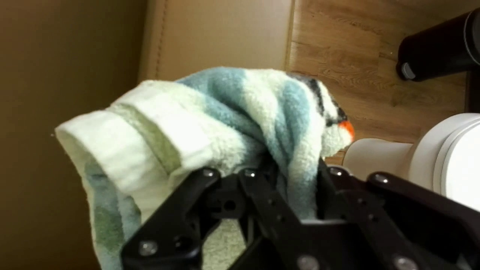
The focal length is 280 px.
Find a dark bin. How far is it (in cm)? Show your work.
Pixel: (438, 47)
Edges: (435, 25), (445, 75)
Size in the image = √((445 - 435)² + (75 - 25)²) = 51 px
Physical size ≈ 19.2 cm
Depth = focal length × physical size / size in the image = 280 × 19.2 / 51 = 105.4 cm
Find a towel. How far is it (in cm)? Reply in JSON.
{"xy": [224, 90], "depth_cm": 14.7}
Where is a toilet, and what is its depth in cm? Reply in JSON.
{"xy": [461, 161], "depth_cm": 62.3}
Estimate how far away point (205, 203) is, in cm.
11.7
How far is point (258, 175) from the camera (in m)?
0.126
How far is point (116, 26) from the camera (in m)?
0.373
